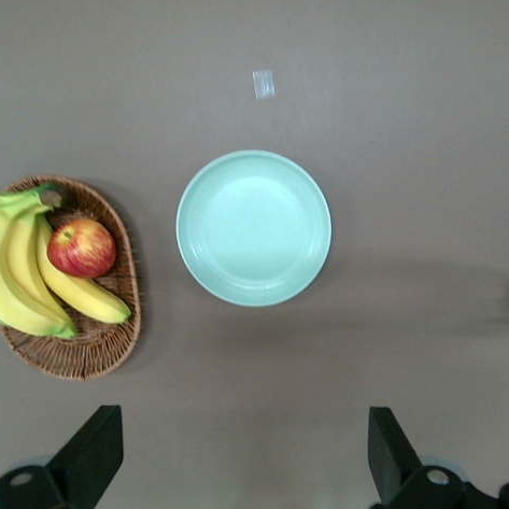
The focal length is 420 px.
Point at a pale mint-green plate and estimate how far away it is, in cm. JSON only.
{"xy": [254, 230], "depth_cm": 55.0}
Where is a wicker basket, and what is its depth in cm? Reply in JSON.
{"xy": [101, 344], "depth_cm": 58.9}
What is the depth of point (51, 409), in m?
0.627
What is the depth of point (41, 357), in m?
0.585
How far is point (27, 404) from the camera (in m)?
0.628
